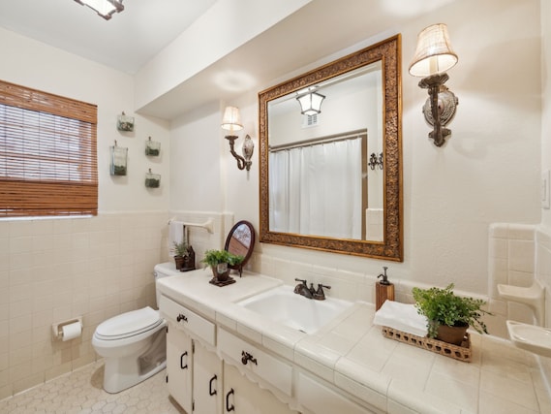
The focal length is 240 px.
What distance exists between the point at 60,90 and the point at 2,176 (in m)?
0.77

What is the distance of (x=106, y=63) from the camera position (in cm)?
211

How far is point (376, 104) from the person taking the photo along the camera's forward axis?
1229 mm

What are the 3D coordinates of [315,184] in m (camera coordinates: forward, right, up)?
(1.49, 0.25, 0.14)

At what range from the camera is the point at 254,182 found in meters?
1.82

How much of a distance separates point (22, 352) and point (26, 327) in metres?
0.17

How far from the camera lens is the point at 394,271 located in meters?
1.19

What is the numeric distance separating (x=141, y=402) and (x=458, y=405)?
193 cm

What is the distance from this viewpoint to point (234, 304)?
3.94ft

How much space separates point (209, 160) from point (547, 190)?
200cm

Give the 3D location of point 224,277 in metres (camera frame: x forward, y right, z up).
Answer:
(1.55, -0.33, -0.45)

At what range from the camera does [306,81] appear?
58.8 inches

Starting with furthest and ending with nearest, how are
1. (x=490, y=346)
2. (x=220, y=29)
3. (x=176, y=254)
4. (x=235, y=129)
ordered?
(x=176, y=254), (x=235, y=129), (x=220, y=29), (x=490, y=346)

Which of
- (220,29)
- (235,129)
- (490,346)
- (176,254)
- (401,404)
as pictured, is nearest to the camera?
(401,404)

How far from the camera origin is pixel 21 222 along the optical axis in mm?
1744

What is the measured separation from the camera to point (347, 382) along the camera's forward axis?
2.33ft

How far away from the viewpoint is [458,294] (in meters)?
1.01

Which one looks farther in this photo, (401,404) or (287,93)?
(287,93)

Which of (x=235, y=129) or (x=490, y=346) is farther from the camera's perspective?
(x=235, y=129)

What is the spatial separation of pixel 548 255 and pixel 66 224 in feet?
9.10

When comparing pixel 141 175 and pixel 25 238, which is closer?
pixel 25 238

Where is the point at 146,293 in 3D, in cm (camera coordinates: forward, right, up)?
(237, -127, -85)

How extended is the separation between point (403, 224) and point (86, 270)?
7.89 ft
